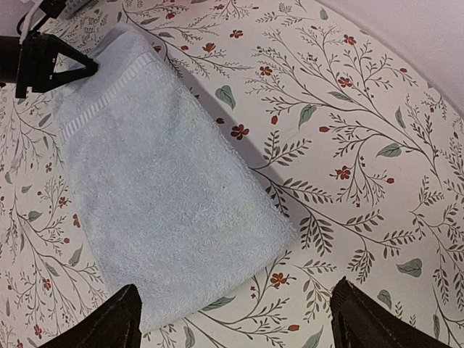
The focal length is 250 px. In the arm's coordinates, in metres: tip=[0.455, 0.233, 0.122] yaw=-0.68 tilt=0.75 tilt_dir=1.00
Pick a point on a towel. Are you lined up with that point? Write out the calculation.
Towel: at (181, 224)
Where the gripper would land if it went straight down: (248, 274)
Offset right in the image ≈ -0.057 m
Offset up in the image ≈ 0.044 m
Image right, in the arm's axes = (cos(yaw), sin(yaw)) = (cos(-0.68), sin(-0.68)) = (0.778, -0.629)
Image up, in the arm's axes = (-sin(yaw), cos(yaw)) = (0.629, 0.778)
Move = offset right × image right + offset up × image up = -0.057 × (0.778, -0.629) + 0.044 × (0.629, 0.778) = (-0.017, 0.070) m
Goal = tip + move = (0.455, 0.233) + (-0.017, 0.070) = (0.438, 0.303) m
Length of the move = √((-0.017)² + 0.070²) = 0.072 m
Lined up (within 0.02 m)? 0.072 ≥ 0.02, so no
